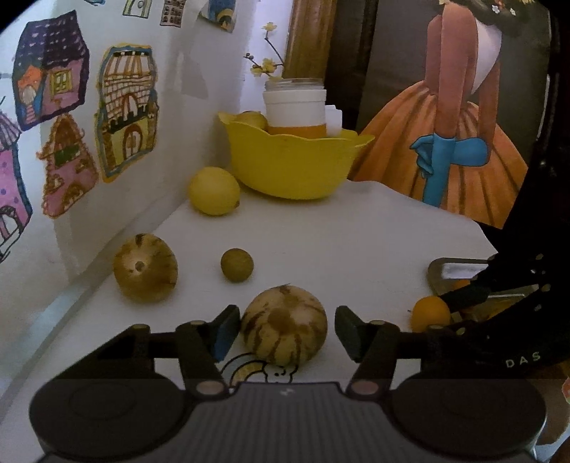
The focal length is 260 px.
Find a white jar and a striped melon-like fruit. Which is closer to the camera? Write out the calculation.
White jar: at (295, 103), depth ~ 29.2 cm
Striped melon-like fruit: at (284, 323), depth ~ 13.7 cm
Comparison: 13.7 < 29.2
Answer: striped melon-like fruit
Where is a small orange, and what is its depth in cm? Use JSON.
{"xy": [430, 311], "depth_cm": 17.7}
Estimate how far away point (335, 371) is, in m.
0.156
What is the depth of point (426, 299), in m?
0.187
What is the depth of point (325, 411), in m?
0.050
